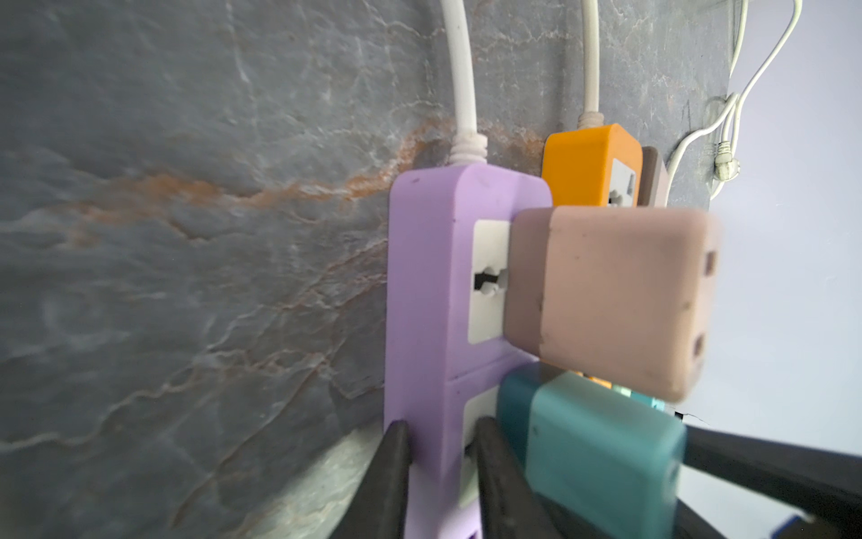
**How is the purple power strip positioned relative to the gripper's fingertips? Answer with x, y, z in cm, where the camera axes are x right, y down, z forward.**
(0.2, -2.4, -1.1)

